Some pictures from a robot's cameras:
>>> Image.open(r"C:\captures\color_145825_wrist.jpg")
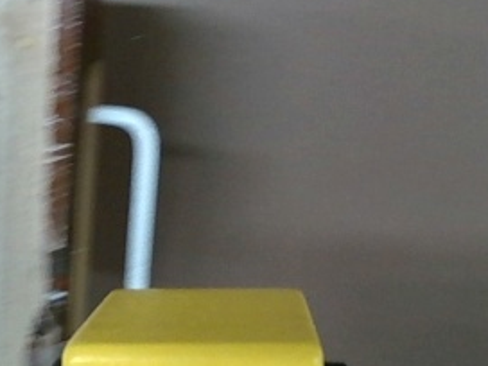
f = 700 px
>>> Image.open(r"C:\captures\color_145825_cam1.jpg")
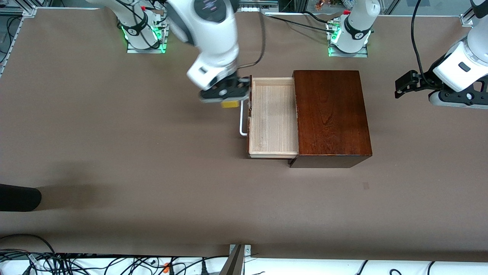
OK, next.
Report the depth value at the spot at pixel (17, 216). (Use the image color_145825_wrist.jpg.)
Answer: About 14.3 in
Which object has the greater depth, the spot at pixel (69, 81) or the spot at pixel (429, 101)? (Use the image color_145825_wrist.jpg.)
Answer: The spot at pixel (429, 101)
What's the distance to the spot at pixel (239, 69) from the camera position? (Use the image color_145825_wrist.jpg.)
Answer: About 18.1 in
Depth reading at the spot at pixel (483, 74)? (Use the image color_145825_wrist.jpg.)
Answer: About 17.9 in
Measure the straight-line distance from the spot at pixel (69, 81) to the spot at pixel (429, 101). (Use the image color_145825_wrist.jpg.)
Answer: About 10.4 in
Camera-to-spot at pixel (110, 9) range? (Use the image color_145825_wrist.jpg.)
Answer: About 18.0 in
